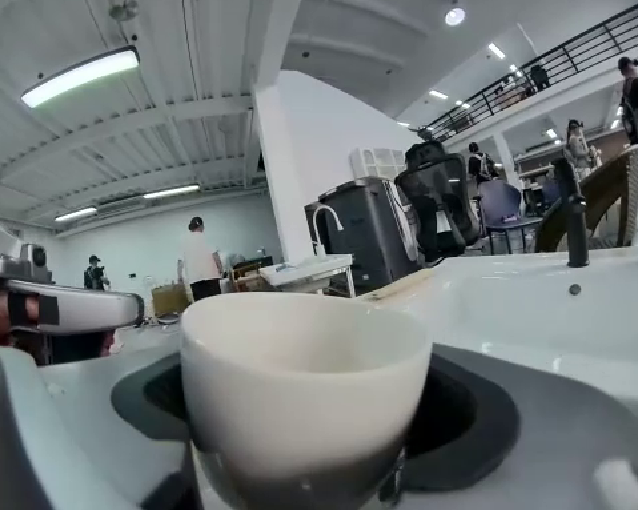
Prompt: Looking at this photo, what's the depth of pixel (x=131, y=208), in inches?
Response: 136.7 inches

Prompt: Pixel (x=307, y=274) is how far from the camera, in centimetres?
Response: 103.4 centimetres

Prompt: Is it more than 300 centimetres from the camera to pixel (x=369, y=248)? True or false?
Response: false

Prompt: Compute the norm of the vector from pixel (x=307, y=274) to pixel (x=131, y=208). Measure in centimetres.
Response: 501.4 centimetres

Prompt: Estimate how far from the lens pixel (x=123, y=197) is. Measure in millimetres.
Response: 3122 millimetres

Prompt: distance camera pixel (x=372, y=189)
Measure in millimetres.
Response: 1511 millimetres

